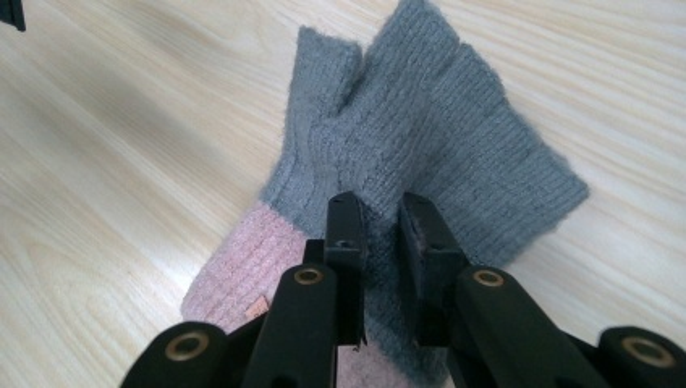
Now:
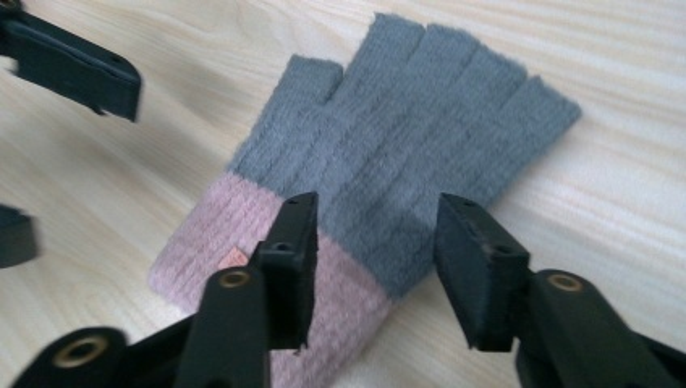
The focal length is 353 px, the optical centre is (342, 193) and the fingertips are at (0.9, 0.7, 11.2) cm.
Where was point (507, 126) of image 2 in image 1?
[515, 192]
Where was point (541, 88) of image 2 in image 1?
[551, 159]
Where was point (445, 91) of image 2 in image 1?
[462, 144]
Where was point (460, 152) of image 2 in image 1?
[464, 212]
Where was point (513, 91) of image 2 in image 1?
[524, 157]
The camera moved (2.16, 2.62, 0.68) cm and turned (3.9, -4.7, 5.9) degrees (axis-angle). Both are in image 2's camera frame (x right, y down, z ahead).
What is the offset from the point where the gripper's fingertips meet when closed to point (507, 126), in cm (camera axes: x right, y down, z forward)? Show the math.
Same point in image 1: (515, 192)
Lens distortion: small
Corrected for the turn = (515, 192) rotated by (-3.9, 4.7, -5.9) degrees = (553, 196)
Shift in y = 196 − 126 = 70 px
Pixels from centre = 196 − 193 = 3 px
Depth = (focal length × move down − pixels from centre × move ahead) / shift = (353 × 2.62 − 3 × 0.68) / 70 = (924.86 − 2.04) / 70 = 922.82 / 70 = 13.2 cm
Right of the camera = (x − centre x) × depth / focal length = (507 − 342) × 13.2 / 353 = 6.2 cm
Down from the camera = (y − centre y) × depth / focal length = (126 − 193) × 13.2 / 353 = -2.5 cm
From the fingertips = (right, down, depth) − fingertips = (6.2, -2.5, 13.2) − (0.9, 0.7, 11.2) = (5.3, -3.2, 2.0) cm
Between the fingers? no
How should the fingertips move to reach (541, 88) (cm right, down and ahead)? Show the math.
Same point in image 1: (551, 159)
Lens distortion: small
Corrected for the turn = (551, 159) rotated by (-3.9, 4.7, -5.9) degrees = (587, 158)
Shift in y = 158 − 88 = 70 px
Pixels from centre = 158 − 193 = -35 px
Depth = (focal length × move down − pixels from centre × move ahead) / shift = (353 × 2.62 − (-35) × 0.68) / 70 = (924.86 − (-23.8)) / 70 = 948.66 / 70 = 13.6 cm
Right of the camera = (x − centre x) × depth / focal length = (541 − 342) × 13.6 / 353 = 7.7 cm
Down from the camera = (y − centre y) × depth / focal length = (88 − 193) × 13.6 / 353 = -4.0 cm
From the fingertips = (right, down, depth) − fingertips = (7.7, -4.0, 13.6) − (0.9, 0.7, 11.2) = (6.8, -4.7, 2.4) cm
Between the fingers? no
